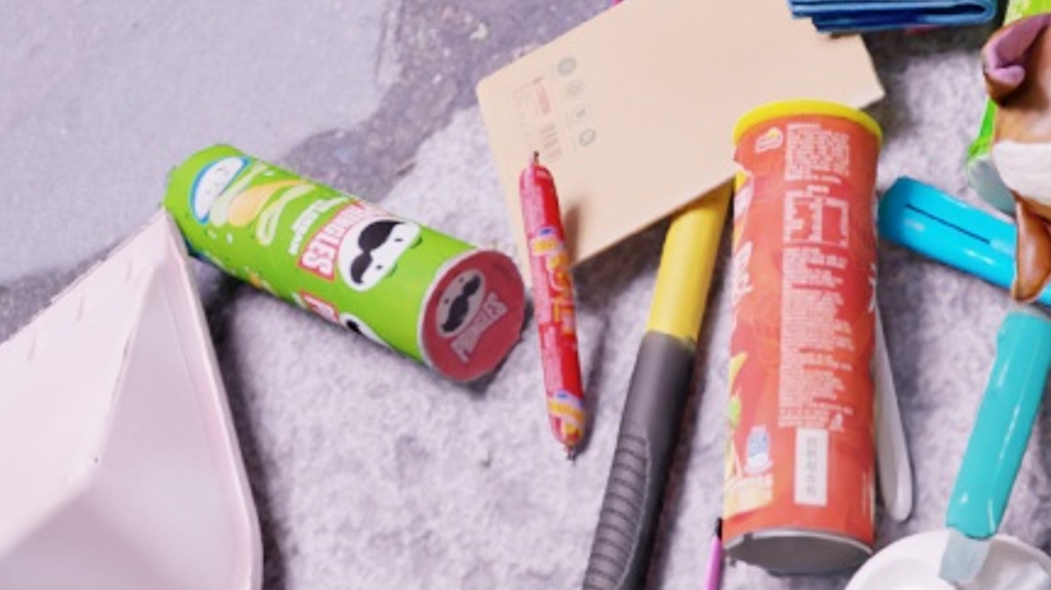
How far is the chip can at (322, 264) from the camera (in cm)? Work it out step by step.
Edges: (169, 173), (519, 340)
Real size across the line of sight ≈ 21.0 cm
Size in the image = sqrt((519 - 169)^2 + (340 - 173)^2) = 388 px
Focal length ≈ 2240 px
Depth = focal length * real size / size in the image = 2240 * 21.0 / 388 = 121.2 cm
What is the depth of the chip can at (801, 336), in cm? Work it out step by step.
Edges: (801, 99), (801, 573)
Real size across the line of sight ≈ 21.8 cm
Size in the image = 573 - 99 = 474 px
Depth = focal length * real size / size in the image = 2240 * 21.8 / 474 = 103.0 cm
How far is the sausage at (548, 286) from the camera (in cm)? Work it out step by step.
Edges: (534, 156), (571, 454)
Real size across the line of sight ≈ 15.0 cm
Size in the image = sqrt((571 - 534)^2 + (454 - 156)^2) = 300 px
Depth = focal length * real size / size in the image = 2240 * 15.0 / 300 = 112.0 cm
